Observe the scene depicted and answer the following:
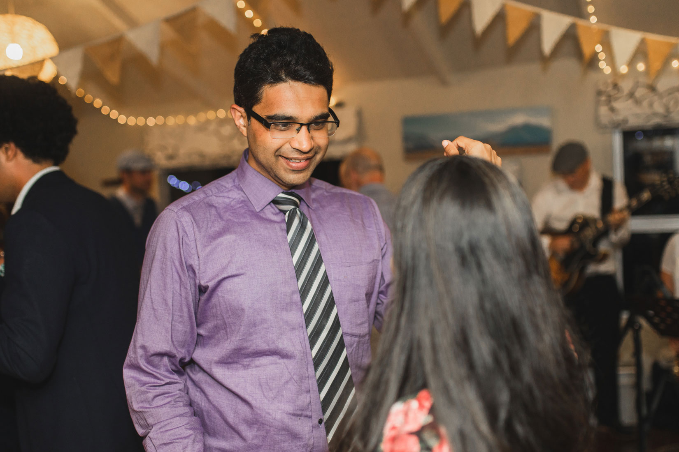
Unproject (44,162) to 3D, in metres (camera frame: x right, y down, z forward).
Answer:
(-0.77, -0.17, 1.59)

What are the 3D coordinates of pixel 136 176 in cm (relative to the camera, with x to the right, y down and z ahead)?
(-143, -35, 425)

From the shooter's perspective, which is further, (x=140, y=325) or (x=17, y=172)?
(x=17, y=172)

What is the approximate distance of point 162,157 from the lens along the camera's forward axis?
20.9 feet

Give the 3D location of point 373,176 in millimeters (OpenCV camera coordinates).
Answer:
(178, -260, 3196)

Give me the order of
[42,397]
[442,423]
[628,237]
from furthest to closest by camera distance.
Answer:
[628,237] → [42,397] → [442,423]

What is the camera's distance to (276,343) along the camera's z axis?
1184mm

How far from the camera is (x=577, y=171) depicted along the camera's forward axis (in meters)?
3.99

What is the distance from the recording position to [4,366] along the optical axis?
4.31 ft

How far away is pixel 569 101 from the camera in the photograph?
5.21 metres

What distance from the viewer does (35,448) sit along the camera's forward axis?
142 centimetres

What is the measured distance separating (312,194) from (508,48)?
14.3ft

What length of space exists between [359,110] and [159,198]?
242 cm

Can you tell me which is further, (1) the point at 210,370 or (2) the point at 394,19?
(2) the point at 394,19

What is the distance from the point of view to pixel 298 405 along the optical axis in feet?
3.88

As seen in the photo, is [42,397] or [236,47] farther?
[236,47]

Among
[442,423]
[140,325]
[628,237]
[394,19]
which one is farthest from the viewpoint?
[394,19]

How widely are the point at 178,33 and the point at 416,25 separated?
2.23 metres

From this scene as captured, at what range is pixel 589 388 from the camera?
3.30ft

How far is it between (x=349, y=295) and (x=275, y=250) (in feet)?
0.63

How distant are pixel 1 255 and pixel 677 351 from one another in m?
2.94

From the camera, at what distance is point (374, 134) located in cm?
586

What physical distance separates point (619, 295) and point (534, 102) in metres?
2.01
